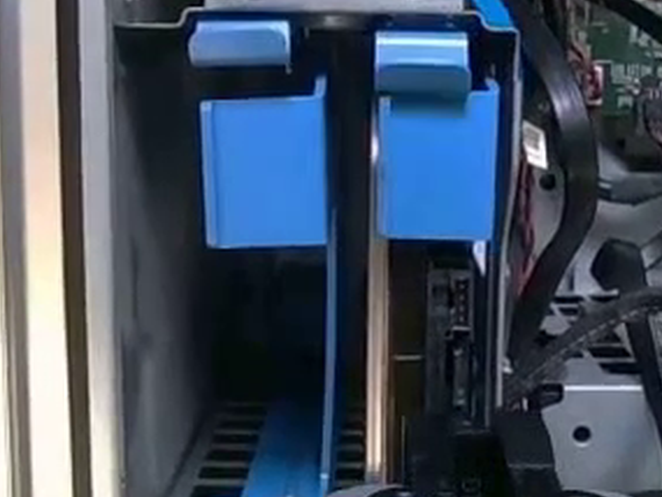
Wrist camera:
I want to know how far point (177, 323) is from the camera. 21.9 centimeters
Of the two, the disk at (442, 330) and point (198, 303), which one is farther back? point (198, 303)
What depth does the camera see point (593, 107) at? 28.9 centimeters
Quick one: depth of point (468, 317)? 17.2 centimeters
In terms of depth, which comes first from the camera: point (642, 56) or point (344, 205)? point (344, 205)
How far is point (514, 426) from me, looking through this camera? 15.0 centimeters
